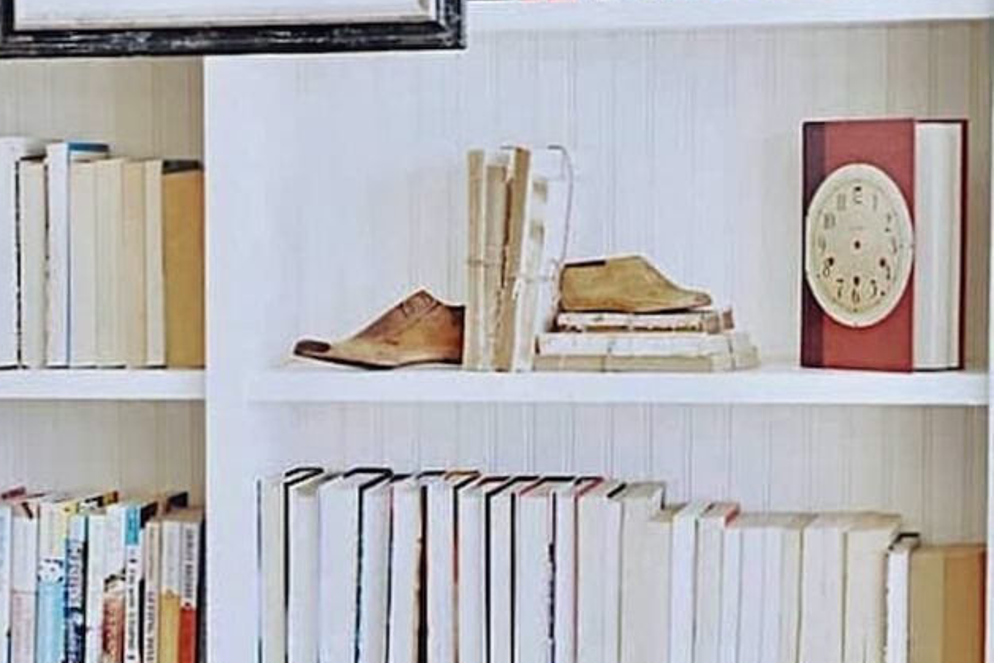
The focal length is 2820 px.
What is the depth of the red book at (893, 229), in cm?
268.8
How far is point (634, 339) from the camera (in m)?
2.73
